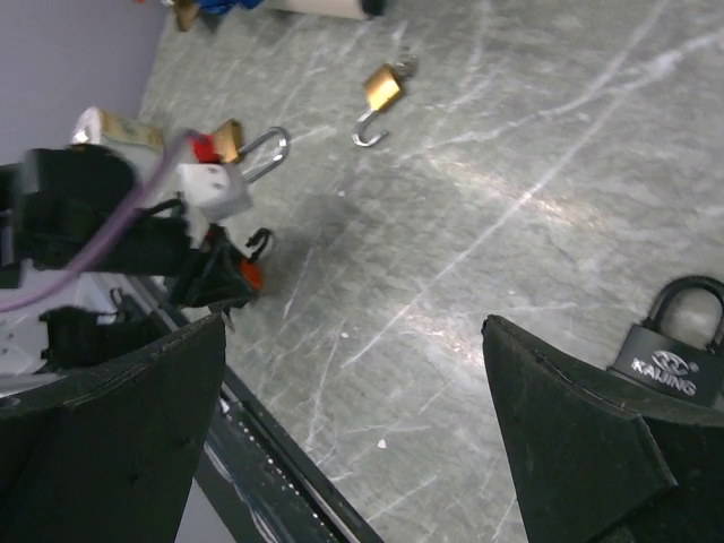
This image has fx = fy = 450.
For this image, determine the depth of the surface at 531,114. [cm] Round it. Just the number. 34
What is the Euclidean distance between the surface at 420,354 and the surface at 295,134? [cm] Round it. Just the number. 29
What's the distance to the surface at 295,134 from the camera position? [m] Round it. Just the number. 0.50
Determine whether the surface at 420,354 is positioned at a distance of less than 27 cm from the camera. nope
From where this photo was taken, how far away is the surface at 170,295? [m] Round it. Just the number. 0.42
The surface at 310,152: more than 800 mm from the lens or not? nope
